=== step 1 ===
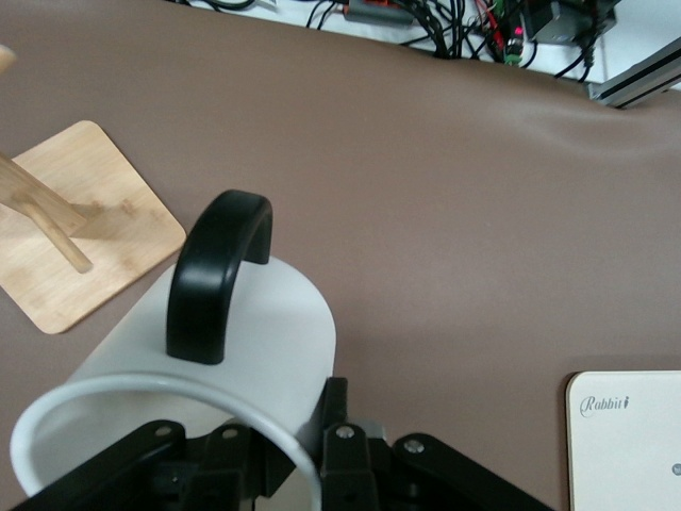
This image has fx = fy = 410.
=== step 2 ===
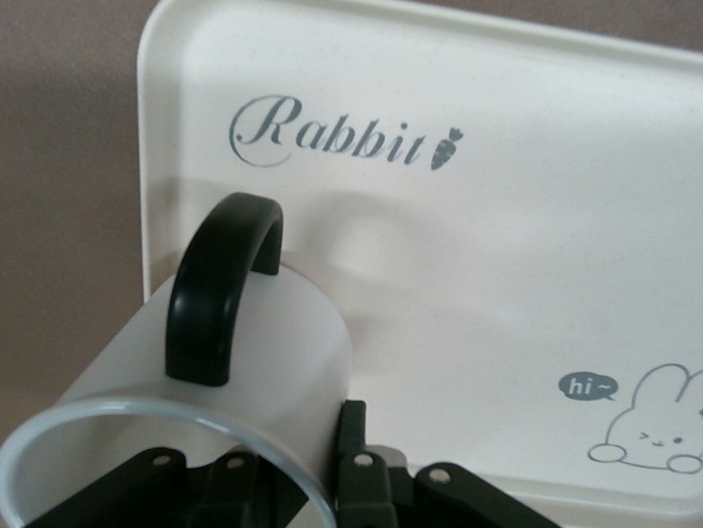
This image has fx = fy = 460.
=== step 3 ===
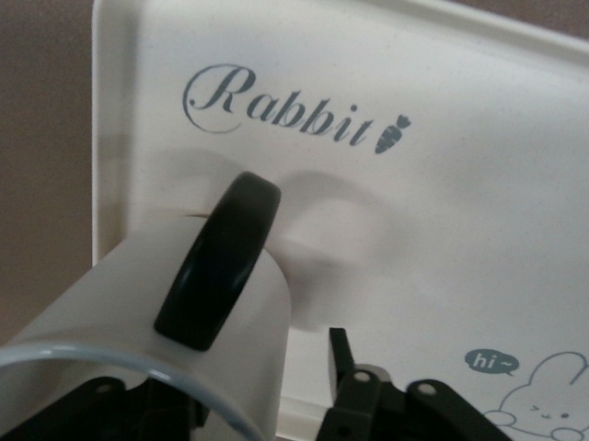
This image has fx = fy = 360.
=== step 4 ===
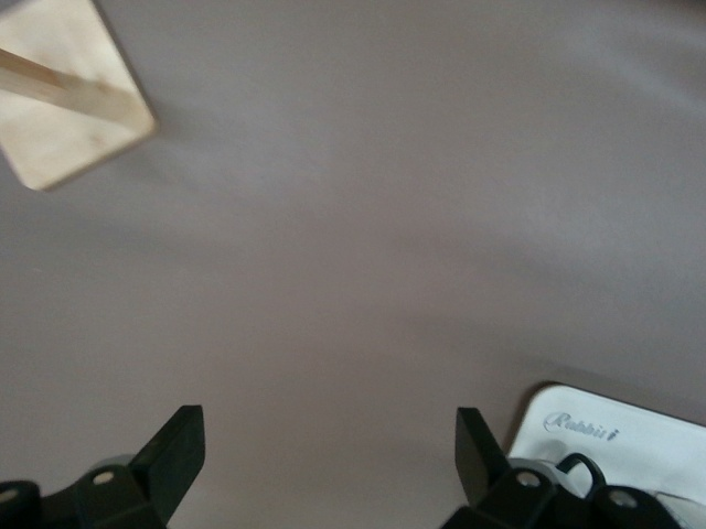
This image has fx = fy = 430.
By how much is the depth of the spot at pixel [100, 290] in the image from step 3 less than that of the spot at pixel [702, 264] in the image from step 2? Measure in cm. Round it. 8 cm
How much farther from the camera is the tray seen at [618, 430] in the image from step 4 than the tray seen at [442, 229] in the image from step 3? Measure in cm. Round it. 34 cm
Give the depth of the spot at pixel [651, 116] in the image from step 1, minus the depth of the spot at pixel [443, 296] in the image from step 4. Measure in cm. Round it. 19 cm
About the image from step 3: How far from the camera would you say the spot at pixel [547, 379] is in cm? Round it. 18 cm
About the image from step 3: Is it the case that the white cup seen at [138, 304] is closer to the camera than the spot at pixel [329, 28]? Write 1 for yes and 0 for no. 1
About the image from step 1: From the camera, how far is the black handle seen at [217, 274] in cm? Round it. 11 cm
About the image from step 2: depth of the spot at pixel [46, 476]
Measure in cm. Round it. 13 cm
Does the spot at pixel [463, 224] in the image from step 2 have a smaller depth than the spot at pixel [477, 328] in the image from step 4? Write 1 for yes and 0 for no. 1
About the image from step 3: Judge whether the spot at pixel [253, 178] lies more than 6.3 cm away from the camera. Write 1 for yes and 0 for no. 1
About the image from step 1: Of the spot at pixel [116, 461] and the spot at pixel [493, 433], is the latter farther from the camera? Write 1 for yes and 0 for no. 1
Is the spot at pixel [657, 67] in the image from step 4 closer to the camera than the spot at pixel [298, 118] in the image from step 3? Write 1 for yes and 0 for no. 0
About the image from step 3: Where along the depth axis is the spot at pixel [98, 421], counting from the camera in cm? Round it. 10 cm
